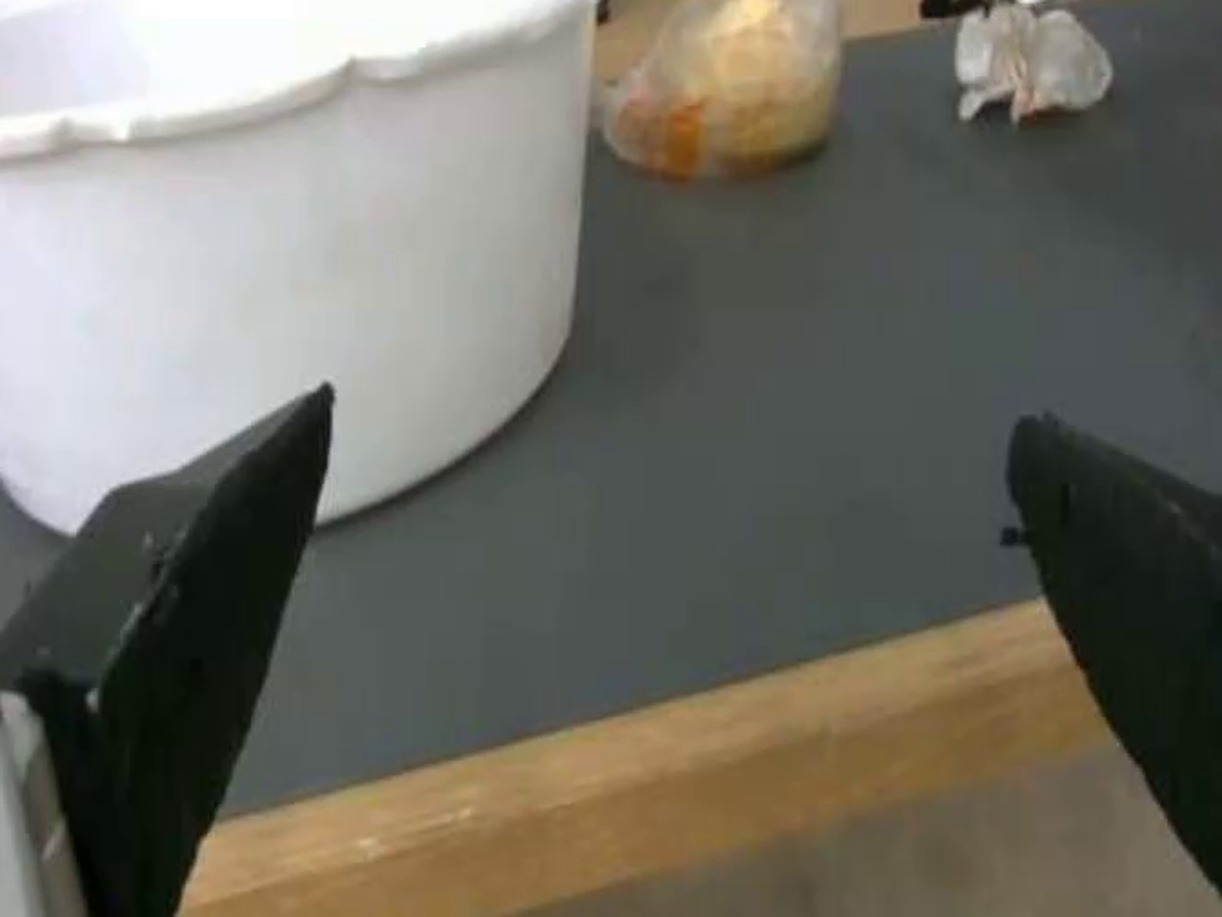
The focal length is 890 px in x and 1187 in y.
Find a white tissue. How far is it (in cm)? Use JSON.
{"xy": [1033, 60], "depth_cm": 40.9}
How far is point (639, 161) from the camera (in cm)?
40.3
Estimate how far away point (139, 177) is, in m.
0.176
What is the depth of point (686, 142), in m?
0.385
